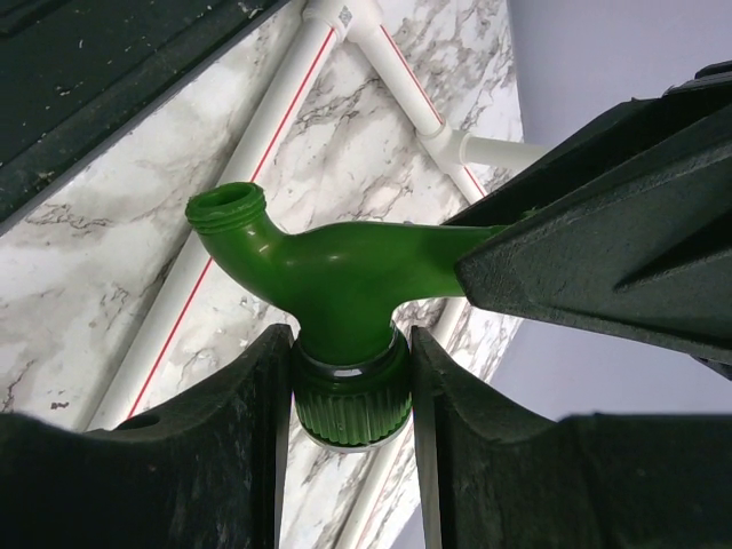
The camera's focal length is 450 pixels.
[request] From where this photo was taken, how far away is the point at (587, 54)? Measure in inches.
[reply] It's about 22.3 in away.
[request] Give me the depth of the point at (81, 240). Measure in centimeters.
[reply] It's 25.7 cm away.
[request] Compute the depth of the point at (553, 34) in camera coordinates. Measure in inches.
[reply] Looks like 22.6 in.
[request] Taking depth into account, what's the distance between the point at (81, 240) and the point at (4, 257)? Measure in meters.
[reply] Around 0.037 m.
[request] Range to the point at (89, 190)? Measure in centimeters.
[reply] Roughly 25.3 cm from the viewpoint.
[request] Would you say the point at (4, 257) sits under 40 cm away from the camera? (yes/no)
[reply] yes
